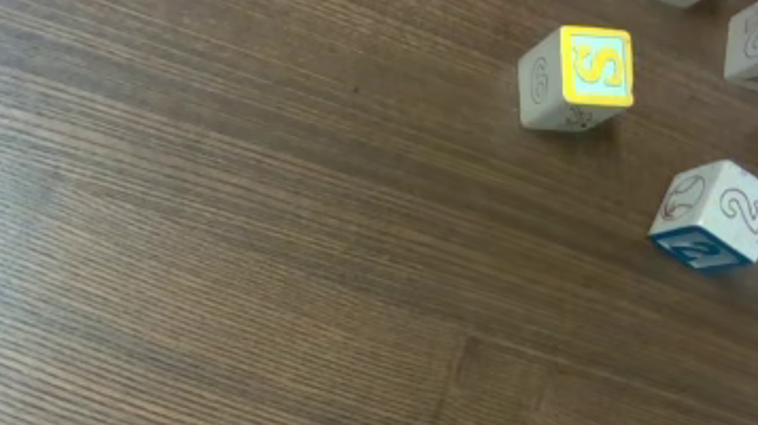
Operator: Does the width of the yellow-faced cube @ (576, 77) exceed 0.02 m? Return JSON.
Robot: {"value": true}
